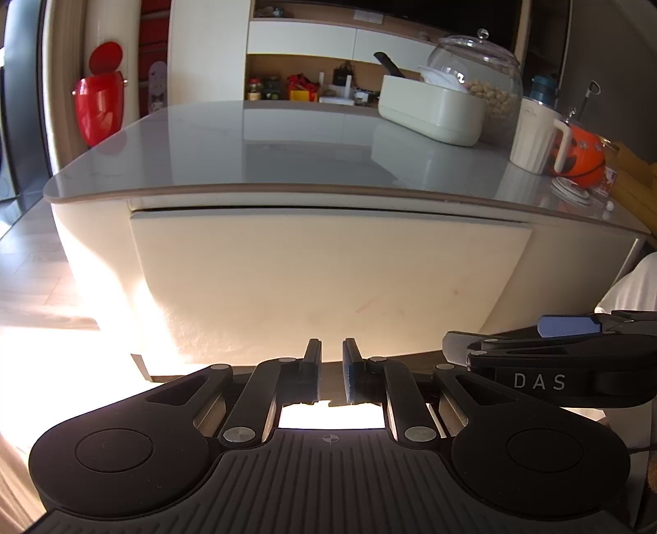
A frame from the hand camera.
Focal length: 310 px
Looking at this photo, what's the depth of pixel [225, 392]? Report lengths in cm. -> 8.4 centimetres
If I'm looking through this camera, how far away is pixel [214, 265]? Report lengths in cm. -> 27.5 centimetres
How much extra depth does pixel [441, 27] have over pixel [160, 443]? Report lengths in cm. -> 120.5 centimetres
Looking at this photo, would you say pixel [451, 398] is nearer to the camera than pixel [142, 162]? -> yes
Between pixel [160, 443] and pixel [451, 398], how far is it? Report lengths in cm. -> 7.4 centimetres
